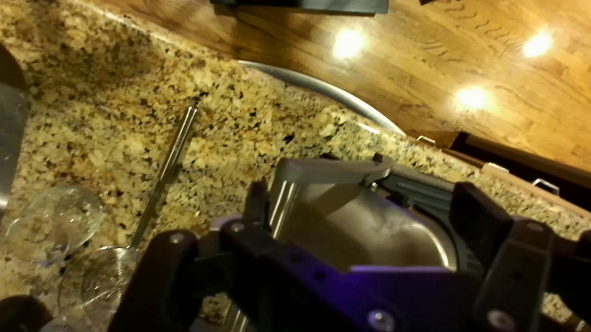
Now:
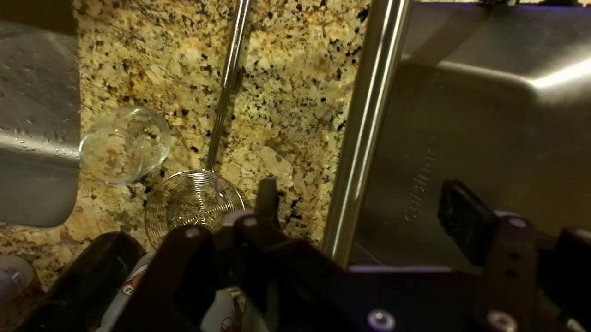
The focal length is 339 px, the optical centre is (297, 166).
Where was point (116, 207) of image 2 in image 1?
[30, 271]
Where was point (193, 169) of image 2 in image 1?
[118, 245]
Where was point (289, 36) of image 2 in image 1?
[225, 145]
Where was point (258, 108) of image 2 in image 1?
[189, 198]
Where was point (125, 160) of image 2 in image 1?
[50, 228]
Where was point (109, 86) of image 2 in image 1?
[48, 162]
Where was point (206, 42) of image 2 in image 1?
[151, 139]
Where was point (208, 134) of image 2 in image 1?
[138, 214]
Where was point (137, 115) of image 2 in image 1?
[72, 192]
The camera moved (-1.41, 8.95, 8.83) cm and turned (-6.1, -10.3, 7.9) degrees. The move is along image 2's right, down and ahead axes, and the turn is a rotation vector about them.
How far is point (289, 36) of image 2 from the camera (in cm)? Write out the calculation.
Match in image 1: (225, 145)
Lens distortion: small
Without the rotation = (225, 145) rotated by (6.1, 10.3, -7.9) degrees = (282, 115)
Parallax in y = 115 - 36 = 79 px
Pixels from centre = 115 - 166 = -51 px
Depth = (focal length * move down - pixels from centre * move ahead) / parallax = (339 * 8.95 - (-51) * 8.83) / 79 = (3034.05 - (-450.33)) / 79 = 3484.38 / 79 = 44.1 cm
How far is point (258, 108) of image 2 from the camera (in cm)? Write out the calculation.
Match in image 1: (189, 198)
Lens distortion: small
Without the rotation = (189, 198) rotated by (6.1, 10.3, -7.9) degrees = (256, 171)
Parallax in y = 171 - 108 = 63 px
Pixels from centre = 171 - 166 = 5 px
Depth = (focal length * move down - pixels from centre * move ahead) / parallax = (339 * 8.95 - 5 * 8.83) / 63 = (3034.05 - 44.15) / 63 = 2989.9 / 63 = 47.5 cm
